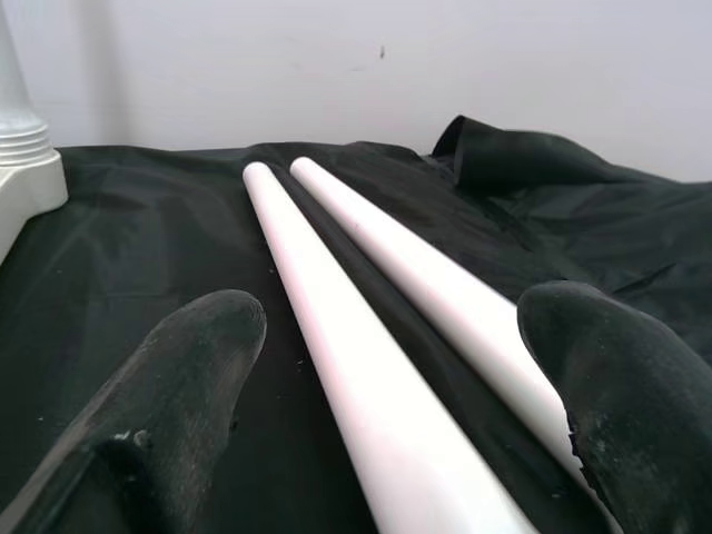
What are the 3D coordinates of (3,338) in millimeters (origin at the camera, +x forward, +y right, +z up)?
(208, -163, -36)

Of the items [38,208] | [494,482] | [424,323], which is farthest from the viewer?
[38,208]

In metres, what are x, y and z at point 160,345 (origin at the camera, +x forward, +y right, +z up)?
(0.071, -0.031, -0.013)

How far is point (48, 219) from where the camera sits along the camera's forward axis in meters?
0.319

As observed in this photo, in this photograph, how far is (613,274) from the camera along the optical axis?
0.319 meters

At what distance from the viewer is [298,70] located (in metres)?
0.531

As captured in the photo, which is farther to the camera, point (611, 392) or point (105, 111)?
point (105, 111)

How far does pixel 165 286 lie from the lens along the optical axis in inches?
10.21

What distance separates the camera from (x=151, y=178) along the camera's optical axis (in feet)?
1.338

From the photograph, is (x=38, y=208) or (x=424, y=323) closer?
(x=424, y=323)

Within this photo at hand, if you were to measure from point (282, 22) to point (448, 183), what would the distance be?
0.859 ft

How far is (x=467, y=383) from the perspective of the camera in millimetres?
181

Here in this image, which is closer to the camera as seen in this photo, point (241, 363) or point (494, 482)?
point (241, 363)

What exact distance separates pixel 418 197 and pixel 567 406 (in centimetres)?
35.2

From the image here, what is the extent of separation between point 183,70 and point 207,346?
0.507 m

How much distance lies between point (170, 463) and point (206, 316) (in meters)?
0.025

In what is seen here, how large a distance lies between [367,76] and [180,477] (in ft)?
1.837

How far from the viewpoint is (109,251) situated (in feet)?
0.947

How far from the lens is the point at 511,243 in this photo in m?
0.362

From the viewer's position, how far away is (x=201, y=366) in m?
0.070

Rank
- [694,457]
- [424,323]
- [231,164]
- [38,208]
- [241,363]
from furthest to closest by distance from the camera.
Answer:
[231,164] > [38,208] > [424,323] > [241,363] > [694,457]

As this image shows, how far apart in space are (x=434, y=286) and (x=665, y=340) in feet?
0.481

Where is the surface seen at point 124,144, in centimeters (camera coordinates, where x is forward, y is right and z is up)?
(50.6, -26.1, 13.3)
